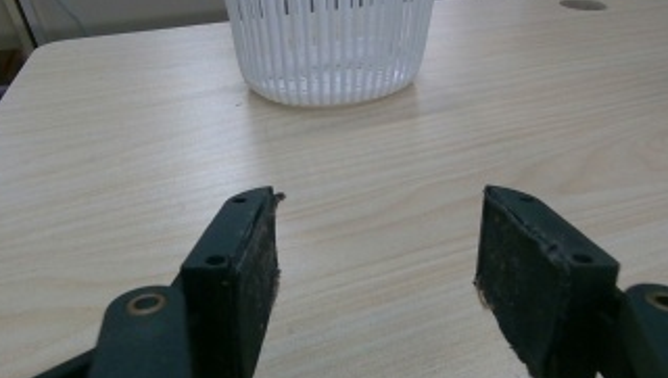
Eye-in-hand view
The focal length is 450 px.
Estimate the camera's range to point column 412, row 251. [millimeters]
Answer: About 185 mm
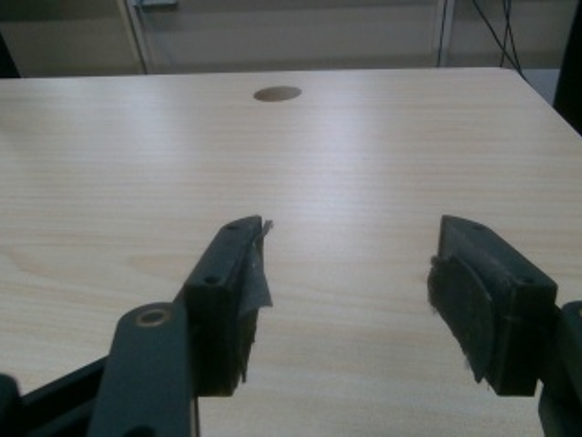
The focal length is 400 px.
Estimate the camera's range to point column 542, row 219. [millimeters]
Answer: About 212 mm
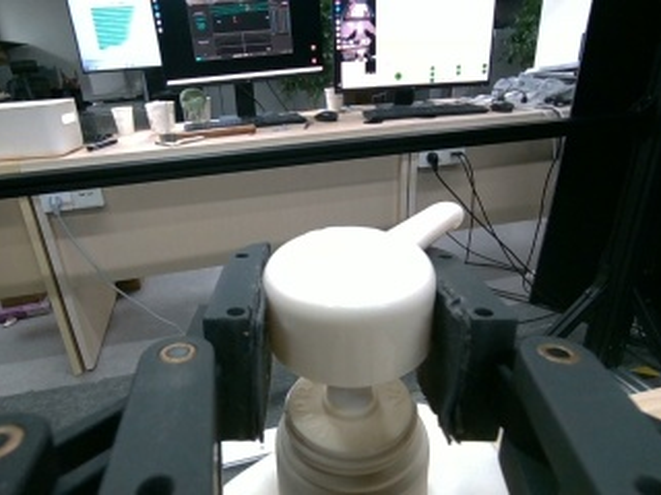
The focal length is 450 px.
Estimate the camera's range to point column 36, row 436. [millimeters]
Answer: About 51 mm
